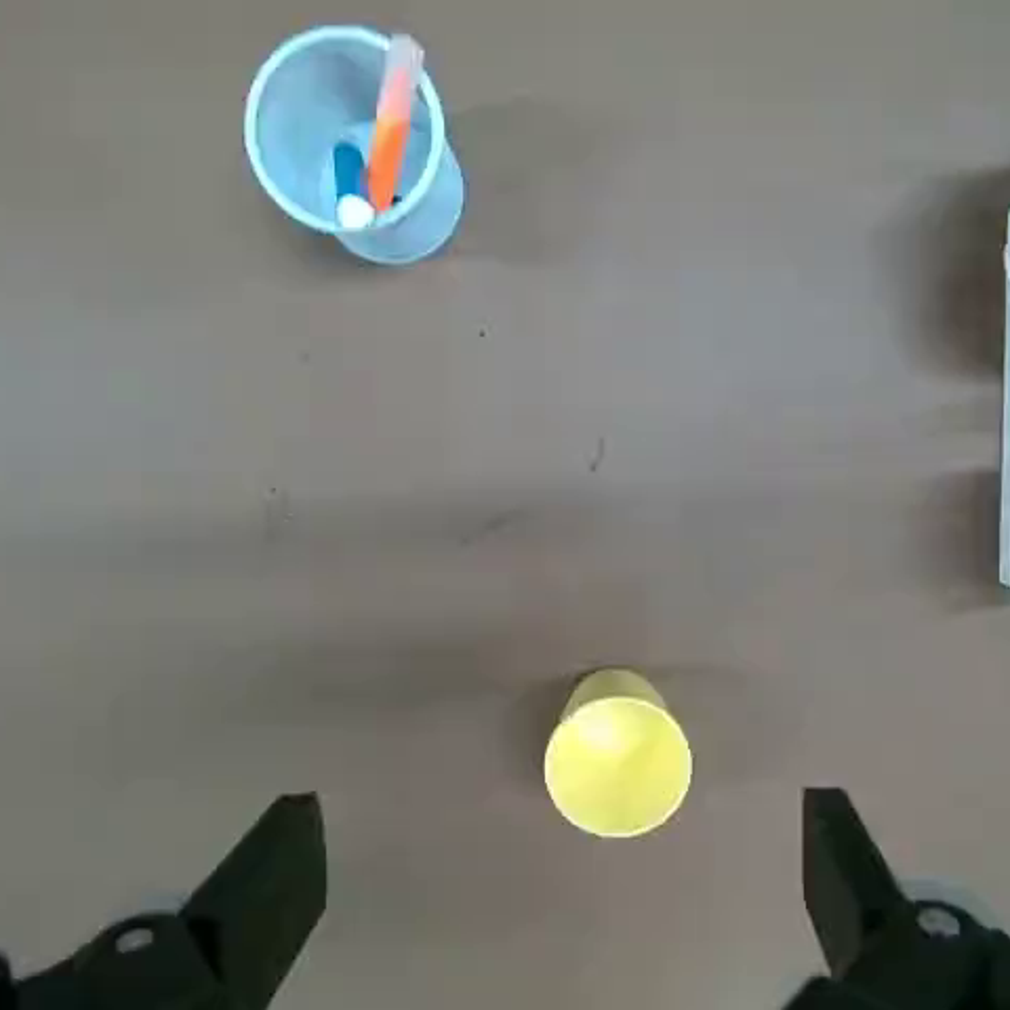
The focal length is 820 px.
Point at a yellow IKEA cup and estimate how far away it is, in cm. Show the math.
Location: (617, 766)
Edges: (556, 724), (686, 789)
Size in pixels = √((686 − 556)² + (789 − 724)²) = 145 px
Real size ≈ 7.7 cm
Distance from the camera = focal length × real size ÷ size in pixels = 820 × 7.7 ÷ 145 = 43.5 cm
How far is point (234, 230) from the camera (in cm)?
46.2
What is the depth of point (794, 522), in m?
0.487
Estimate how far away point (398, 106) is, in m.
0.367
